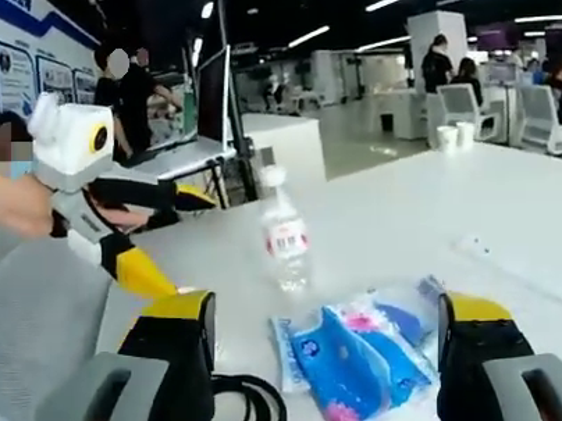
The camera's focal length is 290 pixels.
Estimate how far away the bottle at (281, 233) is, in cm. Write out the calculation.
True size ≈ 5.4 cm
Edges: (265, 237), (305, 228)
Size in the image = √((305 - 265)² + (237 - 228)²) = 41 px
Depth = focal length × true size / size in the image = 290 × 5.4 / 41 = 38.2 cm
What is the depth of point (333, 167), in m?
3.589
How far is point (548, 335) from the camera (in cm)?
21.4
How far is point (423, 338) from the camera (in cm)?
26.2
